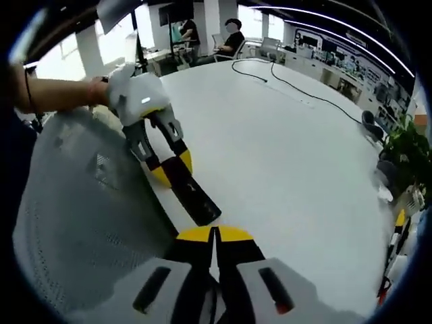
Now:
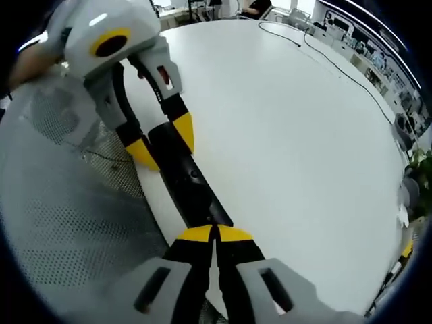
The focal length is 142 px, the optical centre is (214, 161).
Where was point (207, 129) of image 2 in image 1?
[202, 157]
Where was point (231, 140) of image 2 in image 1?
[217, 162]
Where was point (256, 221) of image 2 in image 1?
[240, 208]
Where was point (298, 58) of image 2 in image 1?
[266, 92]
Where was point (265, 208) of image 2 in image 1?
[245, 200]
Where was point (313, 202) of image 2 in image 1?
[280, 193]
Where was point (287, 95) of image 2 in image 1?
[255, 126]
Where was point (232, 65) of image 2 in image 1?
[214, 110]
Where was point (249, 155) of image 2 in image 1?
[230, 170]
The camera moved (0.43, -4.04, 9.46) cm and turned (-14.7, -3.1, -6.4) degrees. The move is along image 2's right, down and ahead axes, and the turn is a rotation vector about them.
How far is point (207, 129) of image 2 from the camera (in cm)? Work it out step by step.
Same point in image 1: (202, 157)
Lens distortion: small
With the camera's turn undone = (202, 157) rotated by (14.7, 3.1, 6.4) degrees = (212, 119)
Disparity in y = 119 - 129 = -10 px
Pixels from centre = 119 - 161 = -42 px
Depth = (focal length * move down - pixels from centre * move ahead) / disparity = (142 * (-4.04) - (-42) * 9.46) / (-10) = (-573.68 - (-397.32)) / (-10) = -176.36 / (-10) = 17.6 cm
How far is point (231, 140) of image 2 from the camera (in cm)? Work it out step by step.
Same point in image 1: (217, 162)
Lens distortion: small
With the camera's turn undone = (217, 162) rotated by (14.7, 3.1, 6.4) degrees = (227, 126)
Disparity in y = 126 - 140 = -14 px
Pixels from centre = 126 - 161 = -35 px
Depth = (focal length * move down - pixels from centre * move ahead) / disparity = (142 * (-4.04) - (-35) * 9.46) / (-14) = (-573.68 - (-331.1)) / (-14) = -242.58 / (-14) = 17.3 cm
